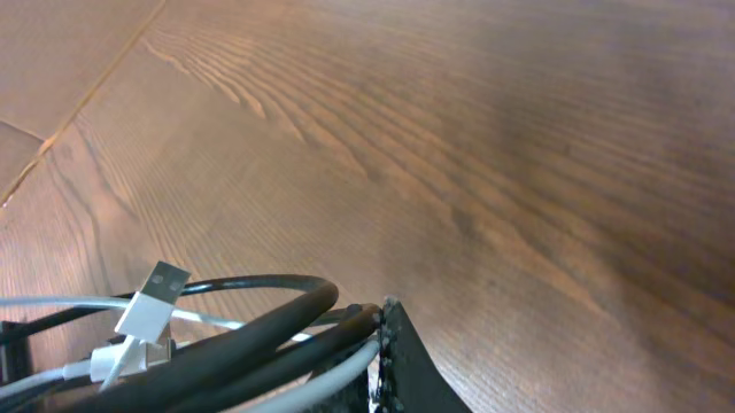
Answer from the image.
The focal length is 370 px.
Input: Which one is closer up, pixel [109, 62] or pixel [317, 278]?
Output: Pixel [317, 278]
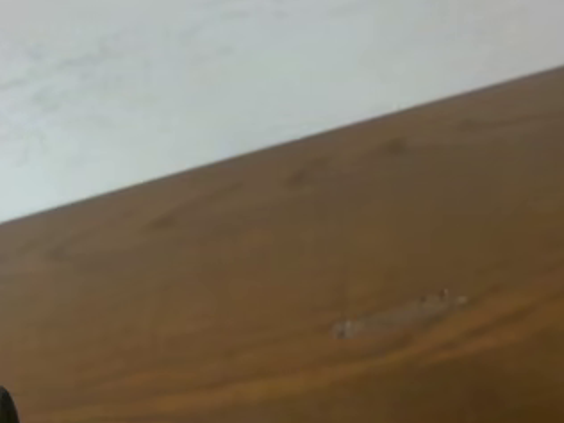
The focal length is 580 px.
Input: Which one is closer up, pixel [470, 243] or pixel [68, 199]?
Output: Pixel [470, 243]
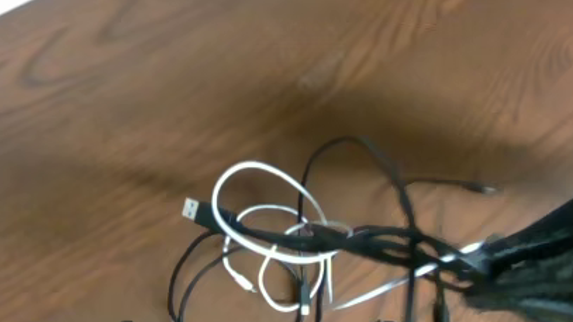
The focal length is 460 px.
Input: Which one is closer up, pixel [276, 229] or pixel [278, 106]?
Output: Pixel [276, 229]
